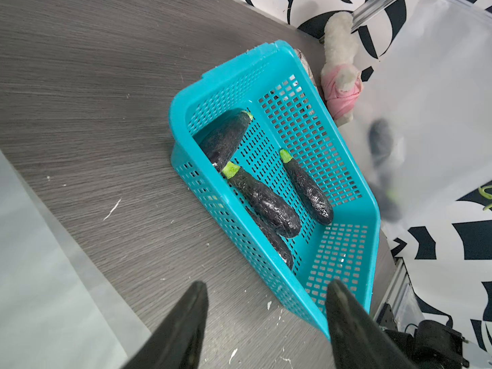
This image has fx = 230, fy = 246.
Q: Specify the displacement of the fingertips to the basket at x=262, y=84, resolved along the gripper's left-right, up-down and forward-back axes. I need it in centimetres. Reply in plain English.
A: Should be 0.1 cm to the left, 3.1 cm up and 33.1 cm forward.
